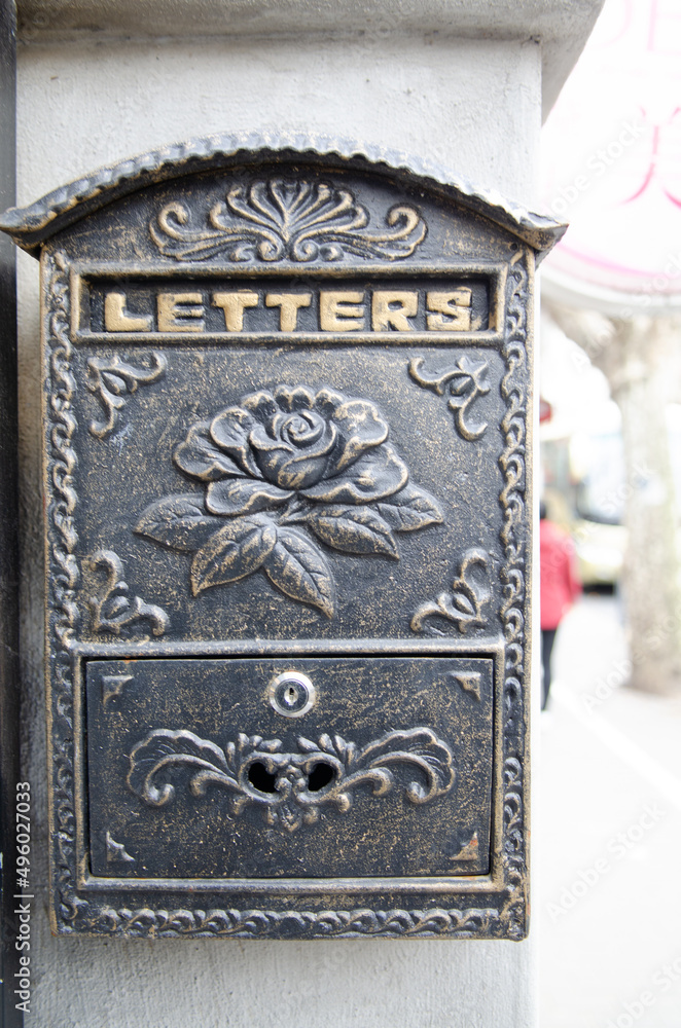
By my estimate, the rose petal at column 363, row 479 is 448mm from the camera.
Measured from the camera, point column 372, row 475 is 448mm away.
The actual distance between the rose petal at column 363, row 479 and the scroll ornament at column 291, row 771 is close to 165mm.
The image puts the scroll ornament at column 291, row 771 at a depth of 450mm.
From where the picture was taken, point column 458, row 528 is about 453mm away.
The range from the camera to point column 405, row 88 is 526mm.
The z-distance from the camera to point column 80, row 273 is 446mm.
